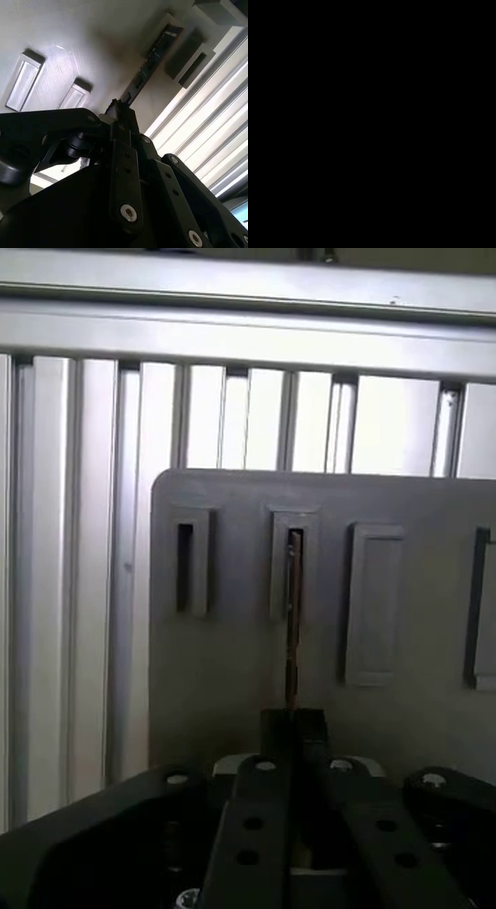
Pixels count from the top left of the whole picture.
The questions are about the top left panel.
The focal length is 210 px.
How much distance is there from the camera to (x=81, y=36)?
0.17 meters

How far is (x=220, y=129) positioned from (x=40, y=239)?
0.740 feet

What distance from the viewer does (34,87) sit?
0.18 m

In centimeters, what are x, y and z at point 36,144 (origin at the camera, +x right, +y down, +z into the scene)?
(-3.3, 0.8, 7.6)

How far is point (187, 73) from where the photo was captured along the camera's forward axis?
0.17 metres

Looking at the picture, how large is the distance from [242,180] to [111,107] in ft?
0.73

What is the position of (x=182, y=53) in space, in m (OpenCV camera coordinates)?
(0.051, -0.062, 0.182)

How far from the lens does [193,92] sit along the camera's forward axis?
0.21 m

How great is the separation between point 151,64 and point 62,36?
0.08 m

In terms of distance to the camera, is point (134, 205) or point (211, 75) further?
point (211, 75)

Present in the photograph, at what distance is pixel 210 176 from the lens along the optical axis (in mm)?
270

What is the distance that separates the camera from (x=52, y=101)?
0.625 ft

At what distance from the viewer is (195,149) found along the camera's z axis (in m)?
0.24

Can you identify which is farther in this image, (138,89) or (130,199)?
(138,89)

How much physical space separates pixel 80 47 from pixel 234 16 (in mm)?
115

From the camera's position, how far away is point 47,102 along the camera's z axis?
0.19 m

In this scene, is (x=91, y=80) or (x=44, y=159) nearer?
(x=44, y=159)

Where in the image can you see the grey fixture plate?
[78, 42]
